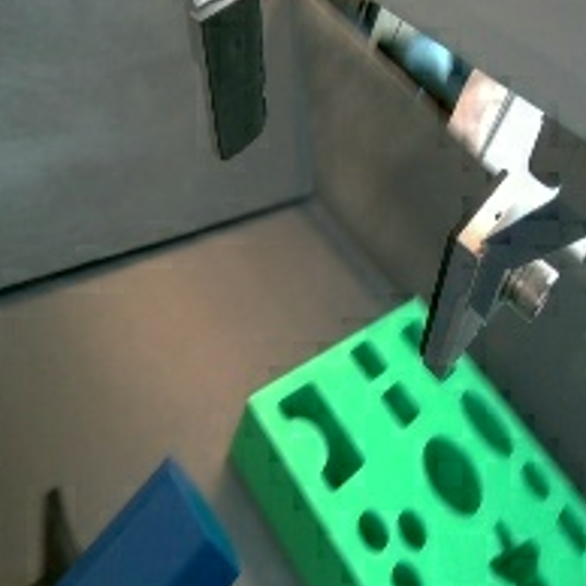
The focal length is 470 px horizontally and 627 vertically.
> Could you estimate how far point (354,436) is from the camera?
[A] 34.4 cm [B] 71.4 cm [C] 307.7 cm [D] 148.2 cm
A
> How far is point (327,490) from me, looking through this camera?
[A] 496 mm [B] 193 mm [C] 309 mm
C
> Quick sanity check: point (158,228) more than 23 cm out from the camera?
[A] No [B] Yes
B
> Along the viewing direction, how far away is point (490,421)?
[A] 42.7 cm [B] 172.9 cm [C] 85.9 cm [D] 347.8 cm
A
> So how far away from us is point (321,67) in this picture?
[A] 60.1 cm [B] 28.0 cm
A
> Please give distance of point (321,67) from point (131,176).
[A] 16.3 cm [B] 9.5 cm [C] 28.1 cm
C
